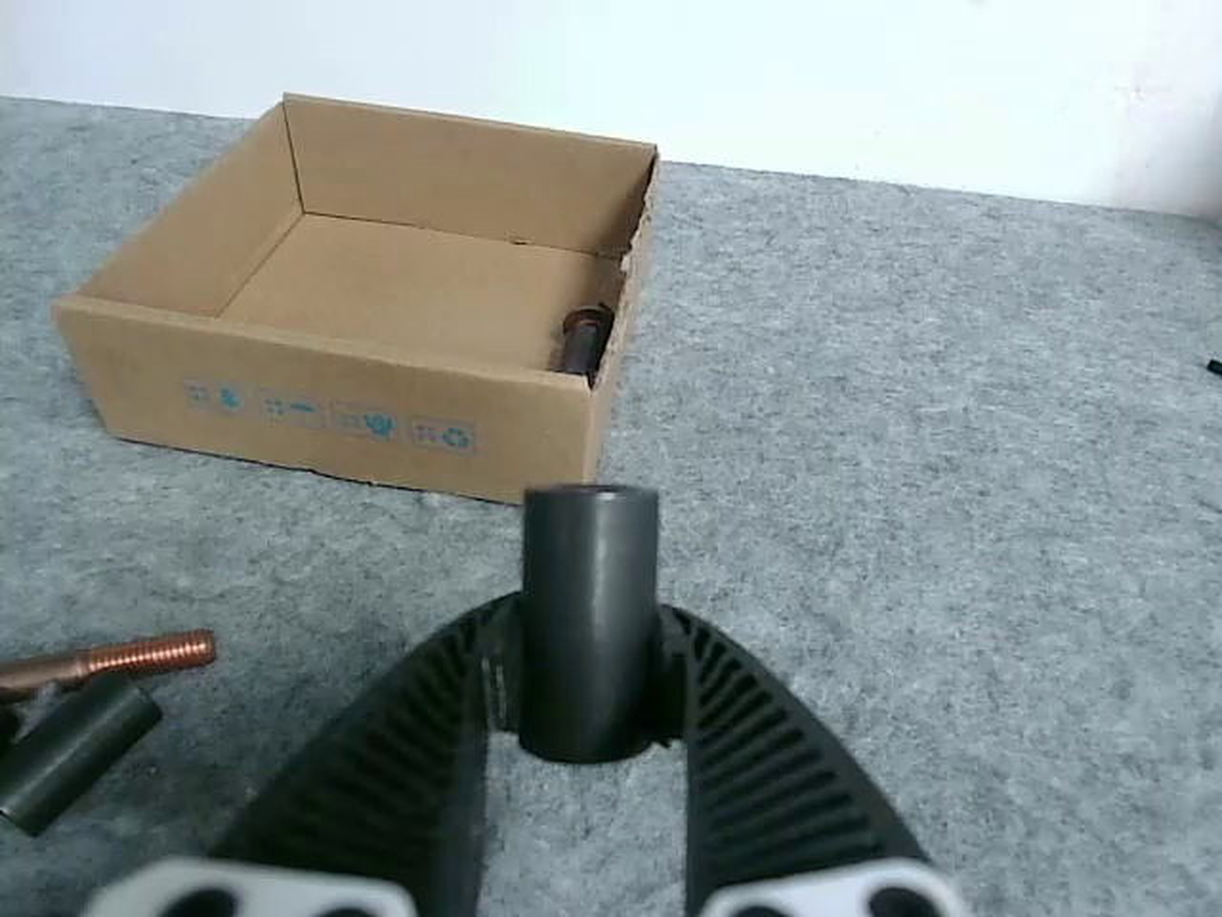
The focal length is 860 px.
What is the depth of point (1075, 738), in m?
0.220
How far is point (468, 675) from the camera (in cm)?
10.3
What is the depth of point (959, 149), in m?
0.424
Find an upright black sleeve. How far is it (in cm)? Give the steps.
Pixel: (590, 591)
Endpoints: (575, 763), (600, 486)
Apparent span = √((600 - 575)² + (763 - 486)²) = 278 px
True span ≈ 3.7 cm
Distance = focal length · true span / apparent span = 860 · 3.7 / 278 = 11.4 cm
